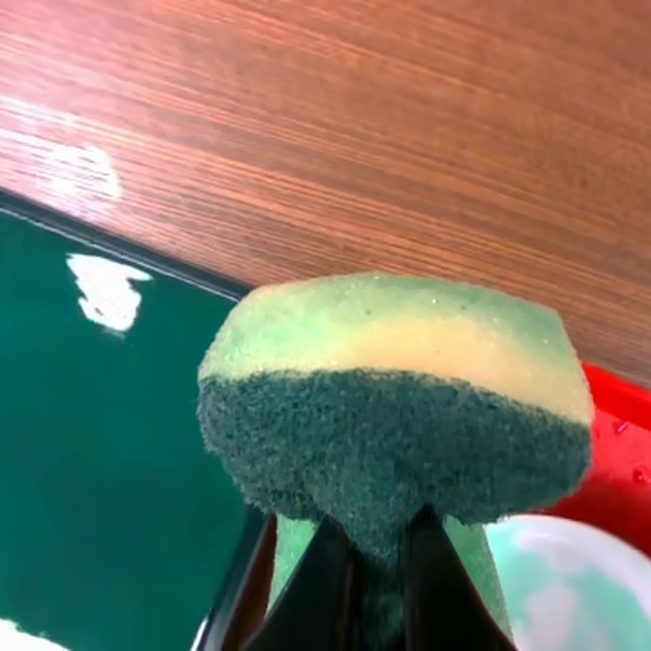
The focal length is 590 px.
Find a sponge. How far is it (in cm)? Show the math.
Position in the image: (391, 407)
Edge pixels: (233, 479), (588, 428)
Apparent size = √((588 − 233)² + (479 − 428)²) = 359 px
Real size ≈ 5.3 cm
Depth = focal length × real size / apparent size = 590 × 5.3 / 359 = 8.7 cm
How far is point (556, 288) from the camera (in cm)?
28.0
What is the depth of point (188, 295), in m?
0.256
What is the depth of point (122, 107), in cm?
25.9
